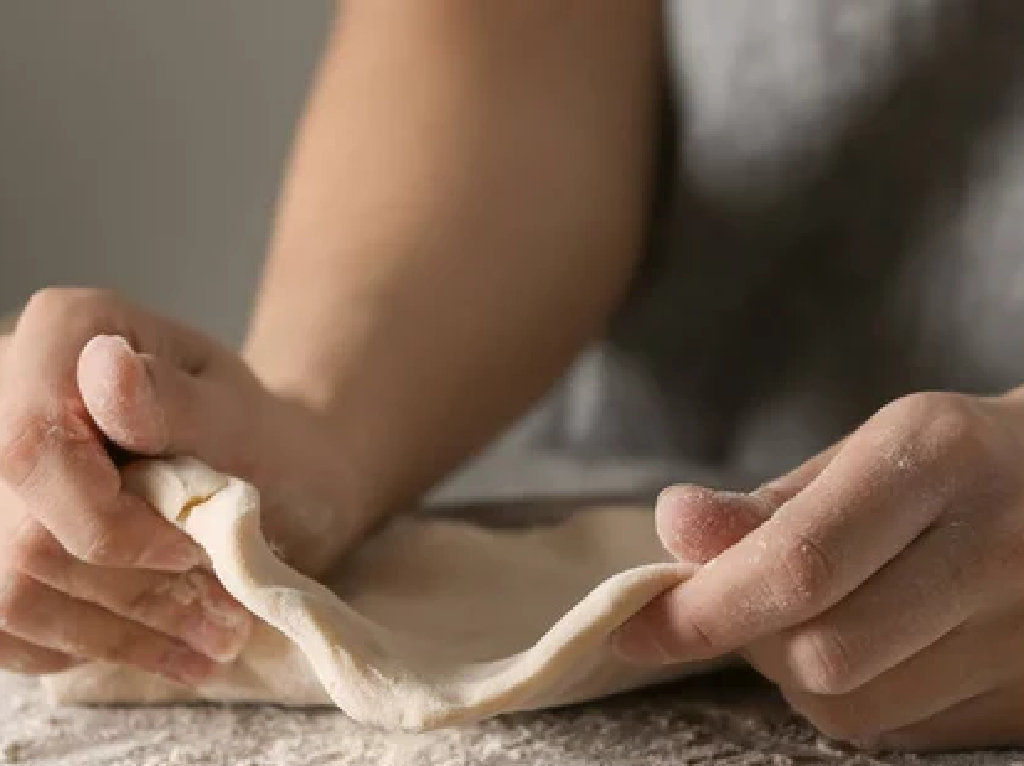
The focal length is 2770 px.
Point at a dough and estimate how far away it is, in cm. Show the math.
Pixel: (407, 613)
Endpoints: (50, 677), (675, 583)
Size in pixels = sqrt((675 - 50)**2 + (677 - 583)**2) = 632 px
True size ~ 17.5 cm
Distance = focal length * true size / size in pixels = 2770 * 17.5 / 632 = 76.7 cm
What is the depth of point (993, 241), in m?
0.942
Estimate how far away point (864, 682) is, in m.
0.710
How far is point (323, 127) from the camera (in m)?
0.980
